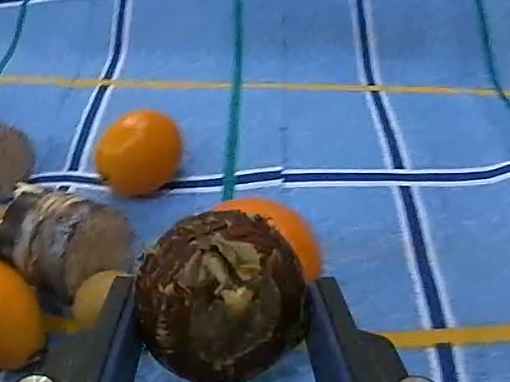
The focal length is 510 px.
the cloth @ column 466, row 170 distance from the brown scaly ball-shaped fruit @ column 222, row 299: 6.2 inches
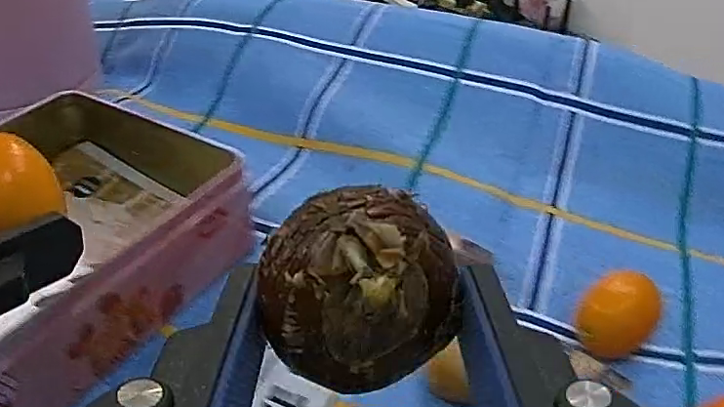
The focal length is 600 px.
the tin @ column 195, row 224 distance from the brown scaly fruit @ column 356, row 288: 6.2 inches
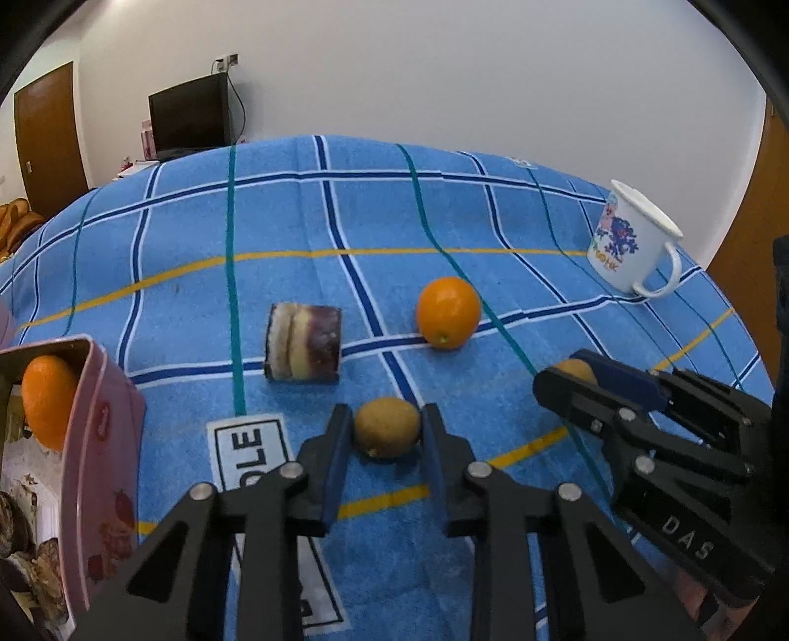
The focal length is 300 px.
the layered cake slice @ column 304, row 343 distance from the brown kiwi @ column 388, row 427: 1.9 inches
